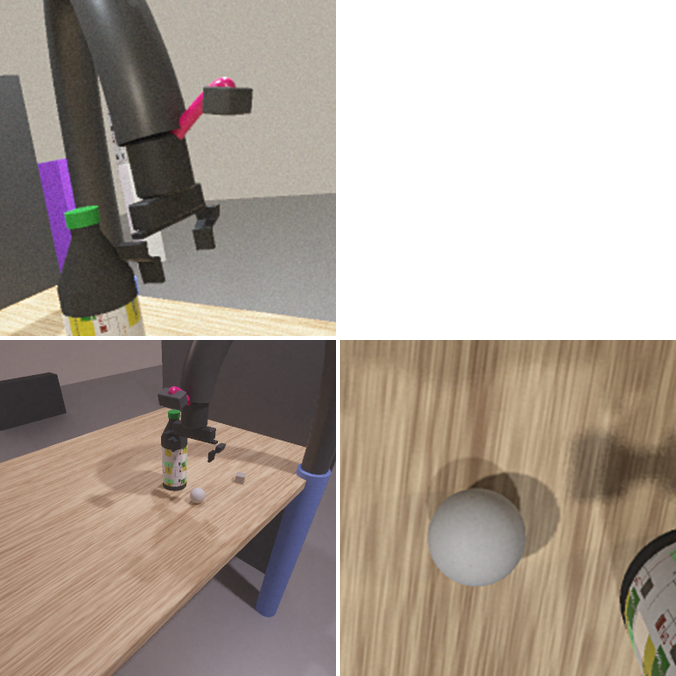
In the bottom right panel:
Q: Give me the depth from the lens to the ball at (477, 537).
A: 24 centimetres
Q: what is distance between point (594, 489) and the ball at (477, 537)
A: 6 centimetres
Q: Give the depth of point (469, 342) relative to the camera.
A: 25 centimetres
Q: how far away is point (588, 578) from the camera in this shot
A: 28 centimetres
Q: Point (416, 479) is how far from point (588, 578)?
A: 9 centimetres
